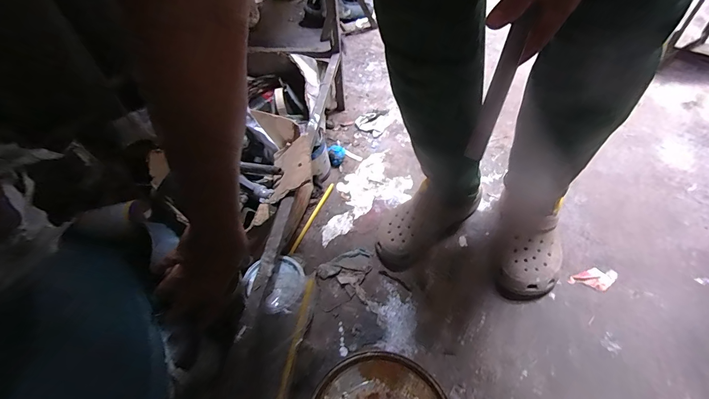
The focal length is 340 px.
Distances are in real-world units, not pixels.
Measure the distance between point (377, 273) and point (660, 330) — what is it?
0.505 metres

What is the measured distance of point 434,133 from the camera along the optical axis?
22.42 inches

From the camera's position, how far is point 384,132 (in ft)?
3.233

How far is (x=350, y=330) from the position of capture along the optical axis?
625mm

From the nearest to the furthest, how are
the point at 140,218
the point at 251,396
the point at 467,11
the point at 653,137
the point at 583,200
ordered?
the point at 467,11
the point at 251,396
the point at 140,218
the point at 583,200
the point at 653,137

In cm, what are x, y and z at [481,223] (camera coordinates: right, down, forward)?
(28.5, 5.5, 75.8)

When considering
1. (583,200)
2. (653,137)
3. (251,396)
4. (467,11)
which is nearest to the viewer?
(467,11)

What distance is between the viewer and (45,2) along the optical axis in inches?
37.63

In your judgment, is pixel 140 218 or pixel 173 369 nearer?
pixel 173 369

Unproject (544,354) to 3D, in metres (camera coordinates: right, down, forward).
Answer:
(0.322, 0.262, 0.572)

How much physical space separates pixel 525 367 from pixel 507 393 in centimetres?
5.4

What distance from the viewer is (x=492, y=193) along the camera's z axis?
803mm

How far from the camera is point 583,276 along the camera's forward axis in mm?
656

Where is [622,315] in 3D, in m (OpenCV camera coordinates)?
(0.482, 0.208, 0.607)

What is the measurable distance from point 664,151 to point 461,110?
0.658 metres

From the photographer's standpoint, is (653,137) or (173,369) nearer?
(173,369)

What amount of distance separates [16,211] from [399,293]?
56.4 centimetres

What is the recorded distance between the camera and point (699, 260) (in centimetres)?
66.1

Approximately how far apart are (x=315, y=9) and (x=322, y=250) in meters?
1.171

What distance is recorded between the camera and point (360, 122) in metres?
1.023

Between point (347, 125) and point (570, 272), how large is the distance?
2.234 feet

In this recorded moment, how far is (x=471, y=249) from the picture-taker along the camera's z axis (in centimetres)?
71.6

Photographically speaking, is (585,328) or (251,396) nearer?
(251,396)
